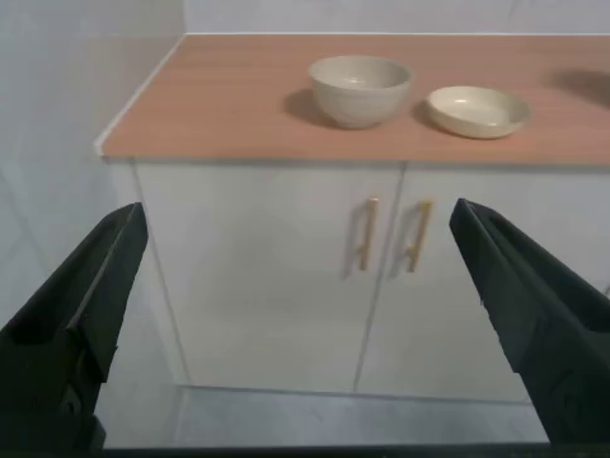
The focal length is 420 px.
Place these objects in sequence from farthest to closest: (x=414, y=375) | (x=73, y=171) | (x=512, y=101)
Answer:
(x=414, y=375) > (x=512, y=101) > (x=73, y=171)

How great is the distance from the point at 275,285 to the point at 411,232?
0.255m

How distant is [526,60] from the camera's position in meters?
0.887

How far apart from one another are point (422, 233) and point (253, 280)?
0.300 metres

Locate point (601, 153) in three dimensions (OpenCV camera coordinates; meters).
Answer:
(0.390, -0.100, 0.572)

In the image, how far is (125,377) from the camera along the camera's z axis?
2.176 feet

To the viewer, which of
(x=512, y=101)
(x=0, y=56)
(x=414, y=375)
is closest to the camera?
(x=0, y=56)

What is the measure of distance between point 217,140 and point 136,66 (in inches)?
8.95

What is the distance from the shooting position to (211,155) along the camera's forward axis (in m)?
0.559

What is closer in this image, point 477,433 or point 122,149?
point 122,149

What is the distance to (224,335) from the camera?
0.840m

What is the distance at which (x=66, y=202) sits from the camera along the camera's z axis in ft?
1.546

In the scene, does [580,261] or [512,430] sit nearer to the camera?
[580,261]

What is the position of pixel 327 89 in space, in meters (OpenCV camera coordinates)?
(0.028, -0.186, 0.555)

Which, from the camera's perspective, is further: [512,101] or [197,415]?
[197,415]

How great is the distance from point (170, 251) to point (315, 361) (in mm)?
419

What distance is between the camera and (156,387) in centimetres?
83.2

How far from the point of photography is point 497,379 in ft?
3.101

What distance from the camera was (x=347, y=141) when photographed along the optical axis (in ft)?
1.873

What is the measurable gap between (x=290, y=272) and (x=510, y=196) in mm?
364

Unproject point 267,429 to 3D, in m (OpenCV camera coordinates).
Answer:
(-0.094, 0.495, 1.002)

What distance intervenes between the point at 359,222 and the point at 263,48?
476 mm

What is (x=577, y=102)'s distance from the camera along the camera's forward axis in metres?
0.727
